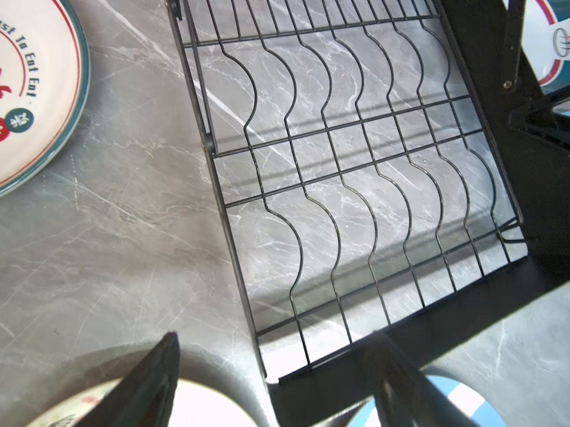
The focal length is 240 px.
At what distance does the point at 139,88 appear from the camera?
198 mm

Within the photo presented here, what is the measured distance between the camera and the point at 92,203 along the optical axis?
178 millimetres

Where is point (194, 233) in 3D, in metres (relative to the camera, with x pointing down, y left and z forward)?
(0.015, 0.074, 0.192)

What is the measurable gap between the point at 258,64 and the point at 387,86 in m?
0.135

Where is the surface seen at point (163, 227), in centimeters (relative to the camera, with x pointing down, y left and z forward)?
(1.0, 9.7, 18.7)

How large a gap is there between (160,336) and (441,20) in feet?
1.358

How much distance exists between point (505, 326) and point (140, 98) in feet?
1.316

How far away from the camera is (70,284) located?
0.167 m

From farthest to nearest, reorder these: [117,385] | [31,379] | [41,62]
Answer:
[41,62] > [31,379] > [117,385]

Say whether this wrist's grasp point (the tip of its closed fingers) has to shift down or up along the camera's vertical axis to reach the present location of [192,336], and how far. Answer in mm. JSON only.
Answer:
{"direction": "down", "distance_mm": 38}

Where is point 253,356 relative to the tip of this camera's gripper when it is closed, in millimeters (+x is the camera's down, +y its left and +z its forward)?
(56, 21, 96)

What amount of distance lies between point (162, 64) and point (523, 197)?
1.212 ft

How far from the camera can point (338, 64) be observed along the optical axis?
24.0 centimetres

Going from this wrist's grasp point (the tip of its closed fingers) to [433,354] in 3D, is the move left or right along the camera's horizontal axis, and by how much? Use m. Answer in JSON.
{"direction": "right", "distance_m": 0.108}

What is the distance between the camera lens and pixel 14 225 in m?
0.164

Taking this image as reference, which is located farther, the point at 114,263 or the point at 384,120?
the point at 384,120

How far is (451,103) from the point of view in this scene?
0.271 metres

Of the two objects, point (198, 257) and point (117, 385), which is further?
point (198, 257)

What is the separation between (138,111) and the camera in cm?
19.5

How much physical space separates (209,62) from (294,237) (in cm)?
16.6

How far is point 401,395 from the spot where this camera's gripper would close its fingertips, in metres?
0.045

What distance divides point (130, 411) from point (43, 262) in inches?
6.83

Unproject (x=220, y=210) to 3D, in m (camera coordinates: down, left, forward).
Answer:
(-0.003, 0.055, 0.199)

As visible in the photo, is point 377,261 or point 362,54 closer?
point 377,261

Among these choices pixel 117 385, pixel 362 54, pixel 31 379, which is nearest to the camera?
pixel 117 385

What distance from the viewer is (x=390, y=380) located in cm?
8.5

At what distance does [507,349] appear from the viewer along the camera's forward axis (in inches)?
9.84
